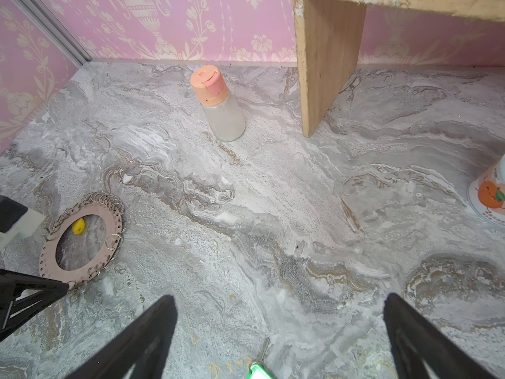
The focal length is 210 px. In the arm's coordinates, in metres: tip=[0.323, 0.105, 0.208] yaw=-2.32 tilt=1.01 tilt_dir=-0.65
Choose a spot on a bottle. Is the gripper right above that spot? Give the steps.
Bottle: at (218, 105)
Spot straight below the gripper: (300, 314)
Offset right in the picture ≈ -0.108 m
Offset up in the picture ≈ 0.270 m
Picture right, in the arm's axes = (cos(yaw), sin(yaw)) = (cos(-2.32), sin(-2.32)) = (-0.681, -0.732)
Picture up, in the arm's axes = (-sin(yaw), cos(yaw)) = (0.732, -0.681)
Move = offset right × picture right + offset up × picture up = -0.108 × (-0.681, -0.732) + 0.270 × (0.732, -0.681) = (0.271, -0.105) m
New position = tip + move = (0.323, 0.105) + (0.271, -0.105) = (0.594, 0.000) m
Distance to move = √(0.271² + (-0.105)²) = 0.291 m
Lined up (within 0.02 m)? 0.291 ≥ 0.02, so no
